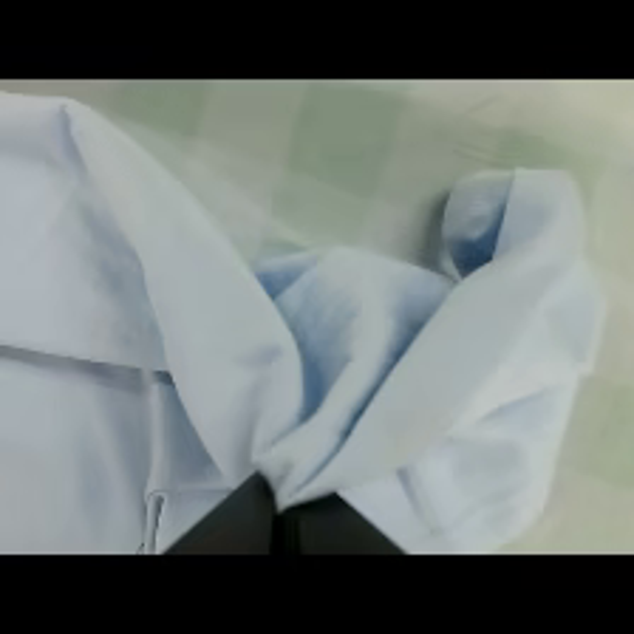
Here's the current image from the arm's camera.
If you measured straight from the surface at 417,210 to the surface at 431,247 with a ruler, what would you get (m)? Going straight from the surface at 417,210 to the surface at 431,247 covers 0.016 m.
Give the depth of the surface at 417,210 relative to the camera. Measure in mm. From the viewpoint of this photo, the surface at 417,210 is 269 mm away.
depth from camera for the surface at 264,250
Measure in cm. In this image, the depth of the surface at 264,250 is roughly 28.3 cm.
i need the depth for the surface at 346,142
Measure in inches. In camera coordinates, the surface at 346,142 has a depth of 10.6 in.
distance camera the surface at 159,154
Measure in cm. The distance between the lens and the surface at 159,154 is 28.4 cm.
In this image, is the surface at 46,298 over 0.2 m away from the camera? yes
